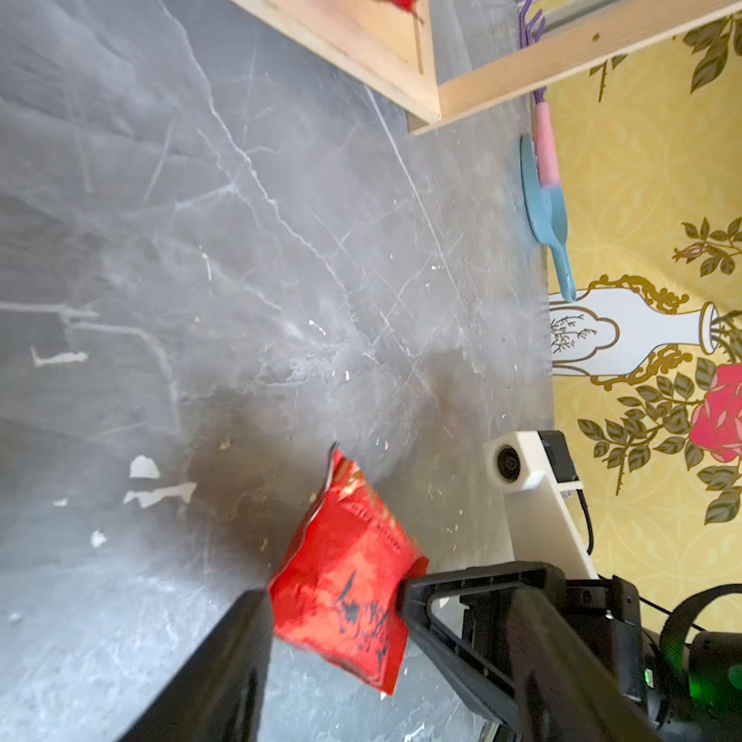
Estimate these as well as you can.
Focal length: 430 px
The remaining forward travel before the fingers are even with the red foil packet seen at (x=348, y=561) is 5 centimeters.
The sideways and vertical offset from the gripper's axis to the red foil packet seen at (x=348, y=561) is 1 centimeter to the left and 4 centimeters down.
